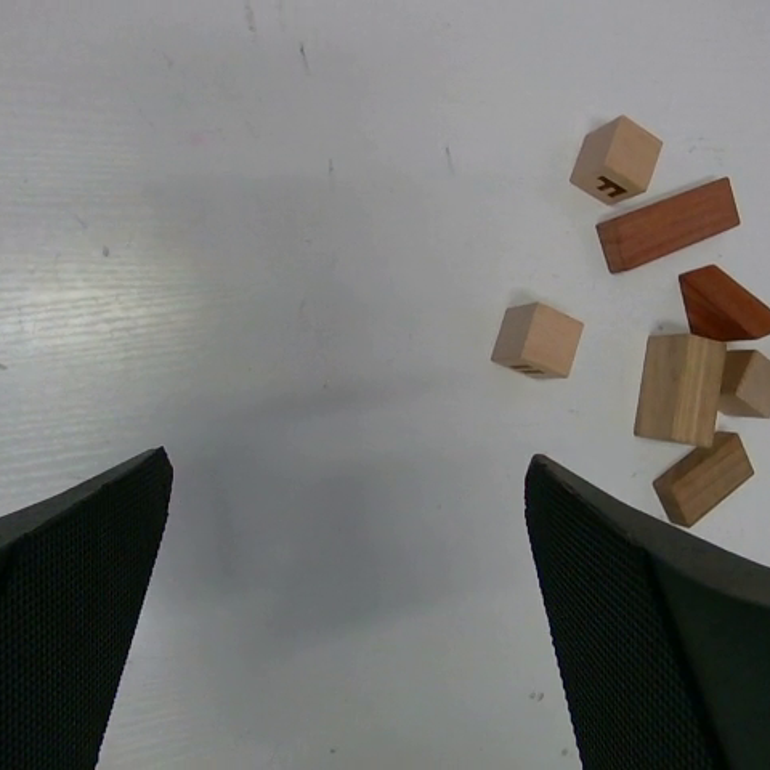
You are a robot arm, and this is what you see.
From the camera's viewpoint, on which side of the tan block at [679, 397] is the small cube at [536, 345] located: left or right?
(a) right
(b) left
Answer: b
Should the camera pan right to bring the tan block at [679, 397] to the centre of the shot?
(a) yes
(b) no
Answer: a
Suppose the image is mirrored across its horizontal midline. Is the small cube at [536, 345] then left or right of centre?
(a) left
(b) right
Answer: b
